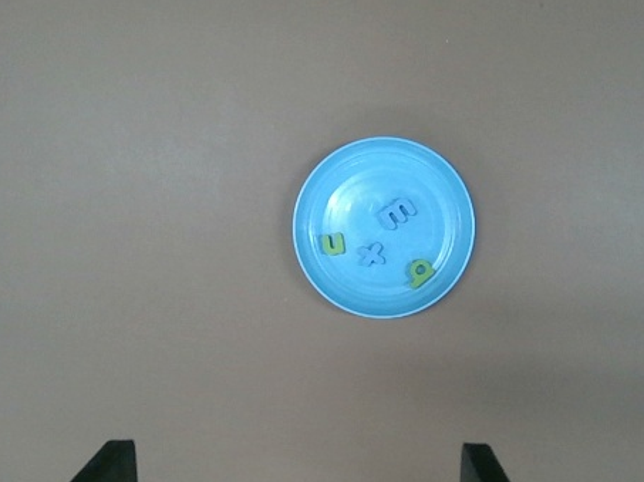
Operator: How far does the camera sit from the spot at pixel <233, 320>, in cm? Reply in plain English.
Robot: Estimated at 64.6 cm.
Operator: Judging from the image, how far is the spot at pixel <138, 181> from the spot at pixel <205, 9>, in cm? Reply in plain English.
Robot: ~20.9 cm
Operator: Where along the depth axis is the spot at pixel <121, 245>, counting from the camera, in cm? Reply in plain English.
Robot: That's 65.1 cm.
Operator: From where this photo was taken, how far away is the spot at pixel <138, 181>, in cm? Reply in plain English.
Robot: I'd say 64.7 cm.
